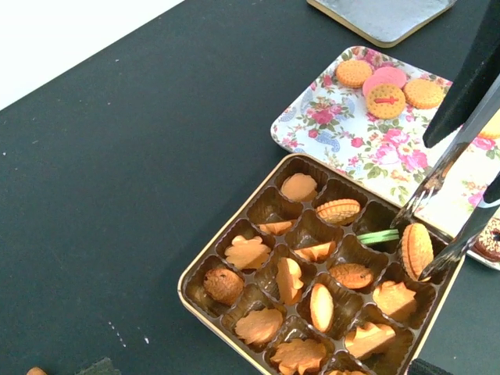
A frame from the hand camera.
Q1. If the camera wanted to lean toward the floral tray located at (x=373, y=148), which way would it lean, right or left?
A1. right

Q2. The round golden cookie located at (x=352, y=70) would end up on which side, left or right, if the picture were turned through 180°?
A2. left

